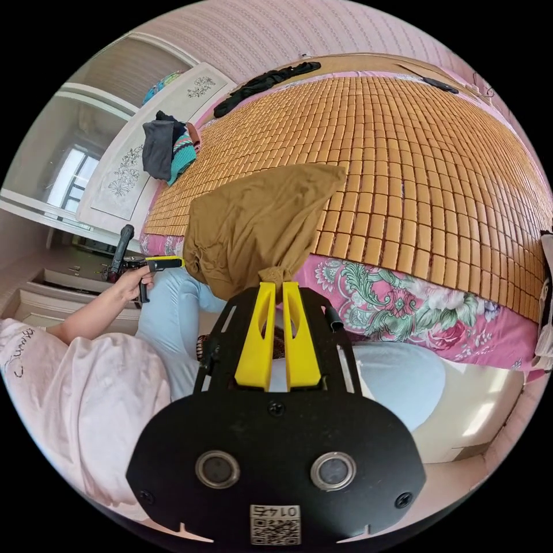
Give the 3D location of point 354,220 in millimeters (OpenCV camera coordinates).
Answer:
(144, -115, 268)

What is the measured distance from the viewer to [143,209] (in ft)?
3.216

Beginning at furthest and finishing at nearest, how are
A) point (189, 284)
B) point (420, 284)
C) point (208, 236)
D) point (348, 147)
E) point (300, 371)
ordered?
point (189, 284) → point (208, 236) → point (348, 147) → point (420, 284) → point (300, 371)

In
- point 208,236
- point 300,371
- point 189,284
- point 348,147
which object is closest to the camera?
point 300,371

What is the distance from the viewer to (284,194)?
1.111 feet

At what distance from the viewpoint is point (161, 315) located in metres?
0.454

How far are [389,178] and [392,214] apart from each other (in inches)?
3.55

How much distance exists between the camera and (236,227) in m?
0.394

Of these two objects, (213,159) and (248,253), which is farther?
(213,159)

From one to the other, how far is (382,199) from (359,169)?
0.095m

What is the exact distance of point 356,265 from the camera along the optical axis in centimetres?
26.2

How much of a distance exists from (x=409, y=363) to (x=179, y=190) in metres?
1.119

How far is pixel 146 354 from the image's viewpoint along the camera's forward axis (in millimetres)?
291

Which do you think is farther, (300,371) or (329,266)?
(329,266)

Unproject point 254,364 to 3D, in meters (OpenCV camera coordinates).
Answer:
(-0.010, 0.036, 0.063)

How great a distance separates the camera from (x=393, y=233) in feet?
0.754

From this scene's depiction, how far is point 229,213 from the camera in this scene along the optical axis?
1.356 ft

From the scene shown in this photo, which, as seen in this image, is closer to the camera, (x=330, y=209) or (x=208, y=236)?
(x=330, y=209)

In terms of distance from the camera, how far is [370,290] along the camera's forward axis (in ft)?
0.802

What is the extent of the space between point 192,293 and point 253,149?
60.6cm

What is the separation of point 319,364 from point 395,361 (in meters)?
0.235

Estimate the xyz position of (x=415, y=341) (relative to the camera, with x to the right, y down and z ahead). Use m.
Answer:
(0.243, 0.106, 0.210)

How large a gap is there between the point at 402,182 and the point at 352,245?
0.594 ft
